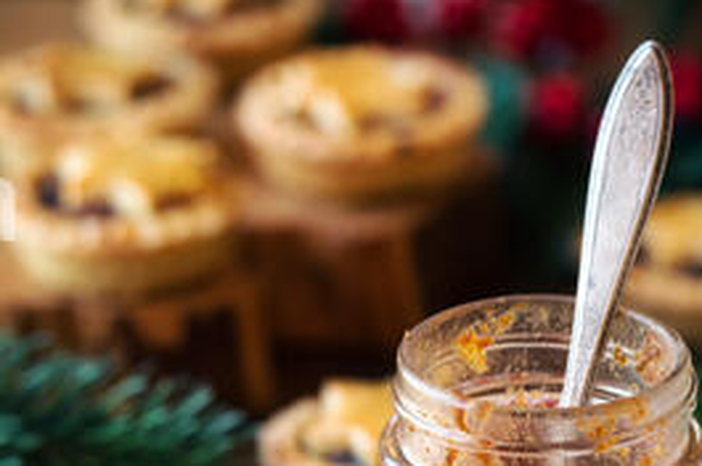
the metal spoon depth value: 493 millimetres
